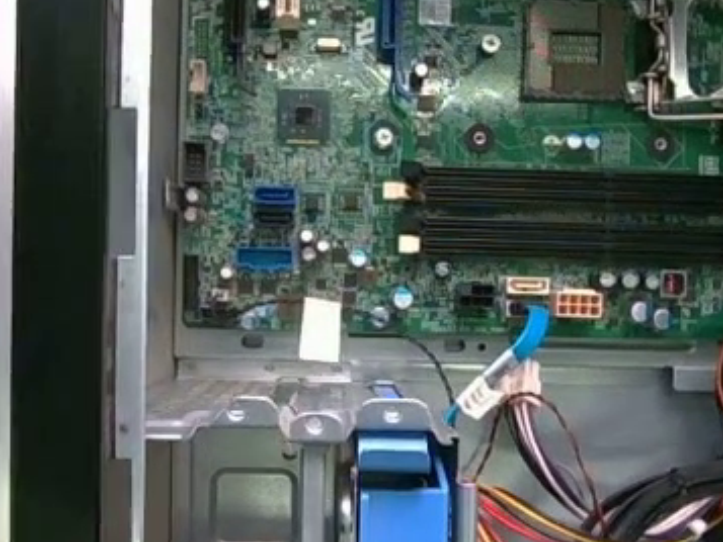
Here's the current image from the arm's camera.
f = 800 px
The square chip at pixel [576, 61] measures 4.1 centimetres across.
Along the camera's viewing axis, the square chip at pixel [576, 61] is 33.2 centimetres out.
